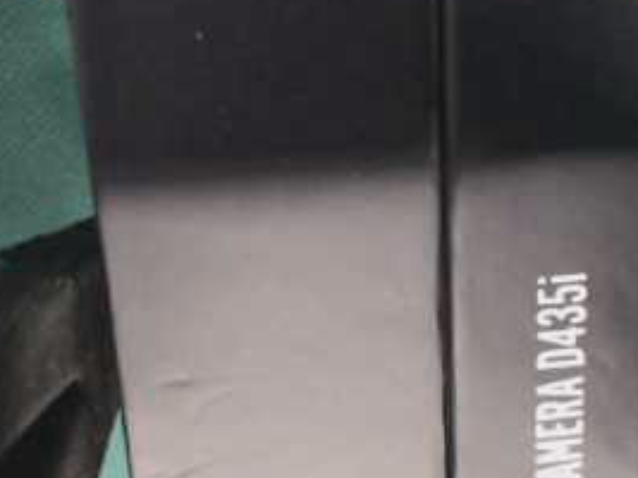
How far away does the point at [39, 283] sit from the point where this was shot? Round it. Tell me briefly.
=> The depth is 5 inches.
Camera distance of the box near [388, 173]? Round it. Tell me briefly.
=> I'd estimate 5 inches.
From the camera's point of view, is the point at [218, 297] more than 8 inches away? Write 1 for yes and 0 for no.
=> 0
